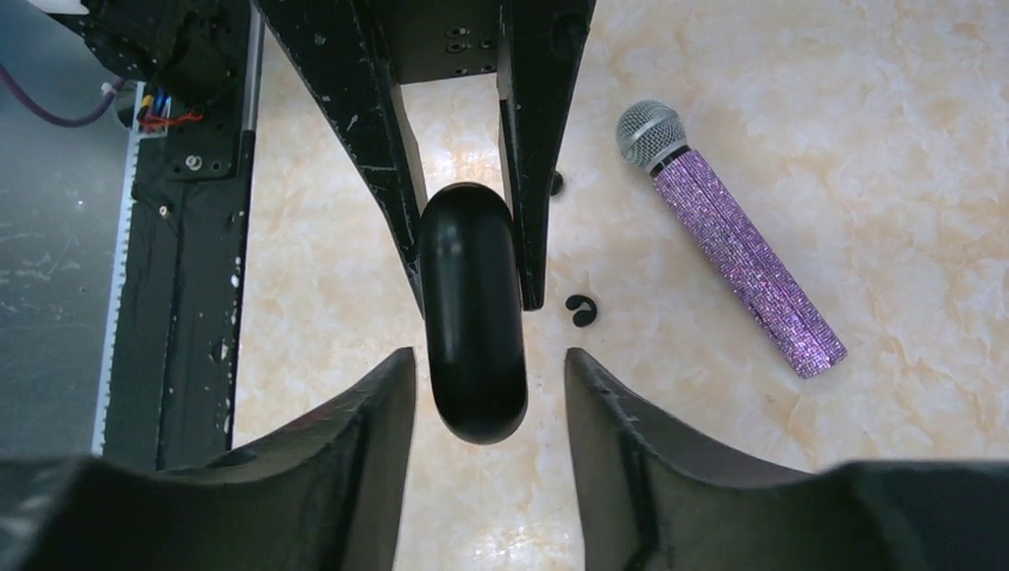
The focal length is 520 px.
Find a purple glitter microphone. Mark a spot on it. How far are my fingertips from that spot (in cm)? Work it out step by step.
Where the fingertips would meet: at (491, 360), depth ≈ 14.9 cm
Purple glitter microphone: at (650, 127), depth ≈ 38.0 cm
Forward = object depth - fingertip depth = 38.0 - 14.9 = 23.1 cm
Right of the fingertips ≈ 11.1 cm
Down from the fingertips ≈ -14.0 cm
Straight-line distance = √(forward² + right² + down²) = √(23.1² + 11.1² + (-14.0)²) = 29.2 cm
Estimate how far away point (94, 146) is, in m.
0.504
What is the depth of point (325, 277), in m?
0.452
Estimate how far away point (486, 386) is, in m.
0.124
